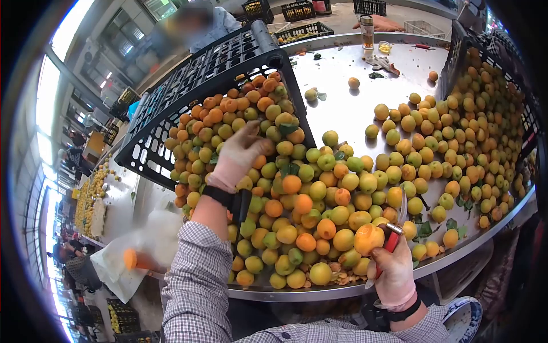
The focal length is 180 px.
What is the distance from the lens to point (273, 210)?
0.424 metres

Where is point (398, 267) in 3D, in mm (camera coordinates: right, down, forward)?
(170, 131, 188)

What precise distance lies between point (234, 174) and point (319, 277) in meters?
0.273

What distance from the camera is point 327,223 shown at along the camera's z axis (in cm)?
34.2

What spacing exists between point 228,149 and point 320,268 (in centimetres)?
30.6

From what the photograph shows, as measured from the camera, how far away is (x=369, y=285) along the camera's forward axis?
250 mm

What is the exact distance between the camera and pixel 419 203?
323 mm

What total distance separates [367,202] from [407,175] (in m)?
0.132

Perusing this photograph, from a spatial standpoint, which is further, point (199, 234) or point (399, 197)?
point (399, 197)

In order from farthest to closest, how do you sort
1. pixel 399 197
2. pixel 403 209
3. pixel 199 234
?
pixel 399 197, pixel 199 234, pixel 403 209

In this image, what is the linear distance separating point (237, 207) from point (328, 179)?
227mm

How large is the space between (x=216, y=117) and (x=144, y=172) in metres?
0.274

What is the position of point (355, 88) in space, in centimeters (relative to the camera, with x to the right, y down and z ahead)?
(26.6, -32.0, 53.6)

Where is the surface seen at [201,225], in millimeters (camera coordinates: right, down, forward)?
(-142, 84, 281)

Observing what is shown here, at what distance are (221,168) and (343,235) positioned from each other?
10.97 inches

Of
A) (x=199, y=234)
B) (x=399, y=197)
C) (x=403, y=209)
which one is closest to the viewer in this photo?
(x=403, y=209)

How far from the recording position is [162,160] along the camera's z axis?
46.6 centimetres

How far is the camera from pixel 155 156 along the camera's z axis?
443 mm

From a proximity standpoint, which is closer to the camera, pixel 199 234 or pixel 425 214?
pixel 199 234

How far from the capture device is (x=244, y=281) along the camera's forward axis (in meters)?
0.378

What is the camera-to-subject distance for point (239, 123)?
18.57 inches

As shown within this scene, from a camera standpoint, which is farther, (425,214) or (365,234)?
(425,214)

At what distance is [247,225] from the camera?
420mm
